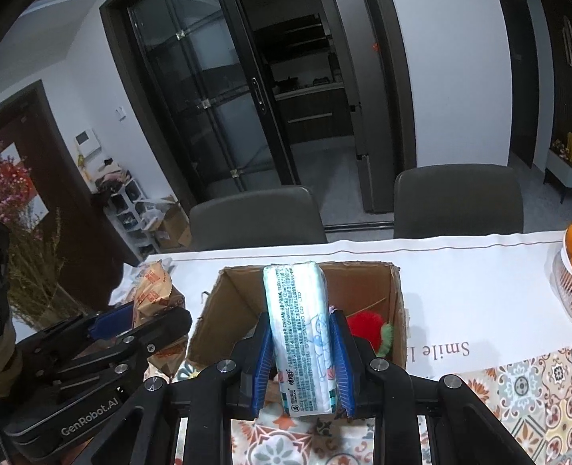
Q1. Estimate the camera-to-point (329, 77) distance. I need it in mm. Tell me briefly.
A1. It's about 2851 millimetres away.

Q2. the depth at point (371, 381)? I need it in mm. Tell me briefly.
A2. Somewhere near 68 millimetres.

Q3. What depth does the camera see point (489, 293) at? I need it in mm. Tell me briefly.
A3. I'd estimate 318 millimetres.

